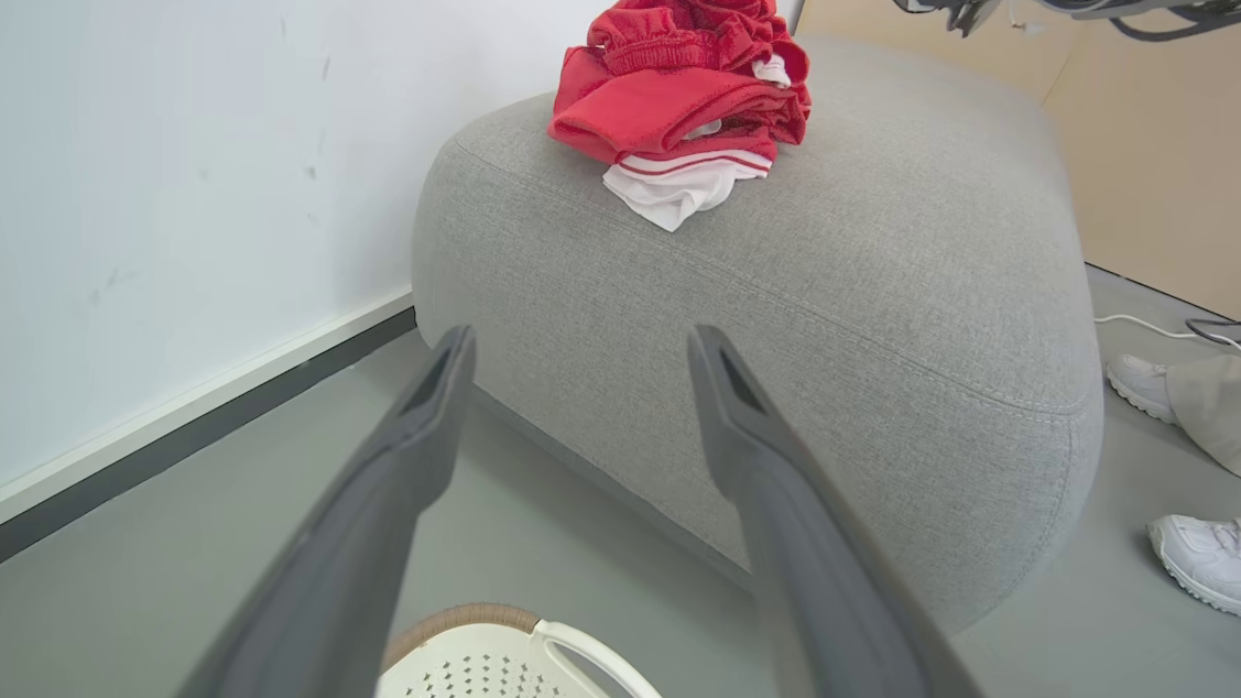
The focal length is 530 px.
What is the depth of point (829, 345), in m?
0.329
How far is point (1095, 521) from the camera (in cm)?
63.2
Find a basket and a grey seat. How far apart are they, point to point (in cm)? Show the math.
Basket: at (471, 617), depth ≈ 33.0 cm
Grey seat: at (863, 270), depth ≈ 34.5 cm
Gap across the image ≈ 33.5 cm
Depth gap = 34.5 - 33.0 = 1.5 cm
Total distance = sqrt(gap across the image^2 + depth gap^2) = sqrt(33.5^2 + 1.5^2) = 33.5 cm
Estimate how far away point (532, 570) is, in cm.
49.7
